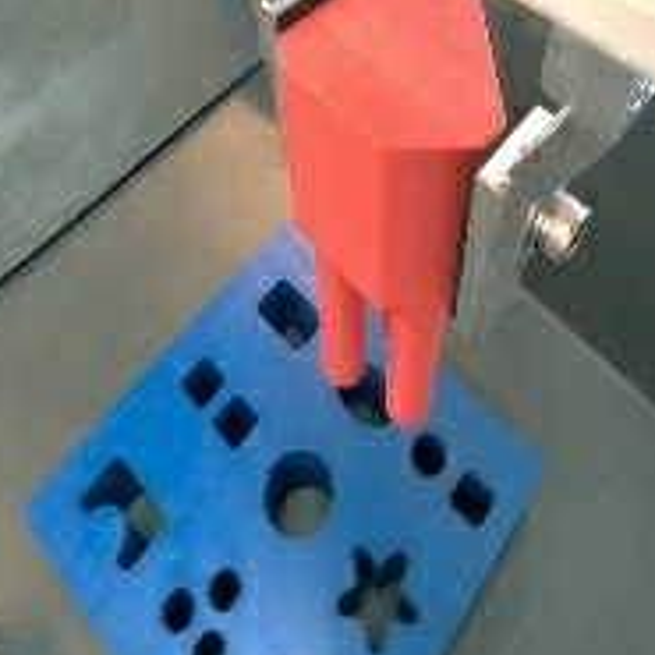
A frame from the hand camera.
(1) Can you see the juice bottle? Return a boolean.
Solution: false
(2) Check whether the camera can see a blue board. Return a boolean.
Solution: true
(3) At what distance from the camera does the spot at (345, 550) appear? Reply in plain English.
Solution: The distance from the camera to the spot at (345, 550) is 32.1 cm.
